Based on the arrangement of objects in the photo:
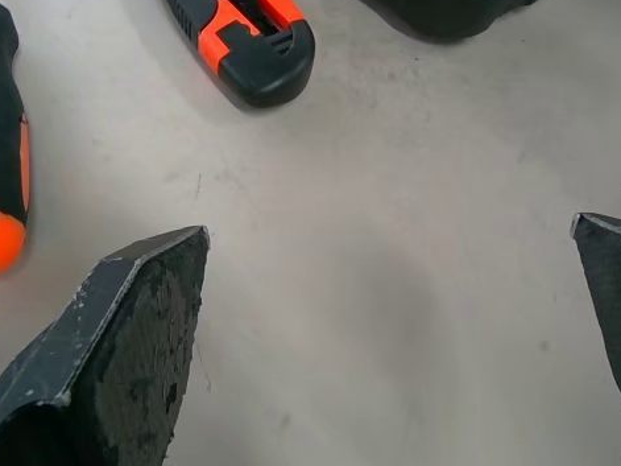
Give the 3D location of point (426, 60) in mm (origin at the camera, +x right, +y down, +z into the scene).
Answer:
(43, -64, 187)

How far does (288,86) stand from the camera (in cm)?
15.9

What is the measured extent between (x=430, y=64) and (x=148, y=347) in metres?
0.153

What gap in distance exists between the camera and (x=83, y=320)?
64 mm

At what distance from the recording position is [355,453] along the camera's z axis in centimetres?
12.0

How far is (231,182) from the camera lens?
0.146 metres

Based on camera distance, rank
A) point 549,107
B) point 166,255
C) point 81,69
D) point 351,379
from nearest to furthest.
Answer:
1. point 166,255
2. point 351,379
3. point 81,69
4. point 549,107

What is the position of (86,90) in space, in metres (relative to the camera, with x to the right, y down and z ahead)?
(-0.064, -0.041, 0.151)

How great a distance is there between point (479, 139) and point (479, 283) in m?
0.055

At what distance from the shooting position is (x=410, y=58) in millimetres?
186

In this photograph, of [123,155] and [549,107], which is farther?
[549,107]

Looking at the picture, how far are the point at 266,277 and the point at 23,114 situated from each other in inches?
3.09

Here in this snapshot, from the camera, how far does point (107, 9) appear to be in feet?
0.542

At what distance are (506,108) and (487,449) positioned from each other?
0.119m

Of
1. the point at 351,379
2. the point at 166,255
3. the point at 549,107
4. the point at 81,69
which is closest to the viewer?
the point at 166,255

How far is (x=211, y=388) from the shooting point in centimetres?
11.9

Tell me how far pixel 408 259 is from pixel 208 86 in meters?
0.080

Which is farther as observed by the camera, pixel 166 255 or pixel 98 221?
pixel 98 221

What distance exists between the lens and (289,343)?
5.05 inches

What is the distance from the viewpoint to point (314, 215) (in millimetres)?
147

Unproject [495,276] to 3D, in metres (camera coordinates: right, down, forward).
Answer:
(0.054, 0.013, 0.149)
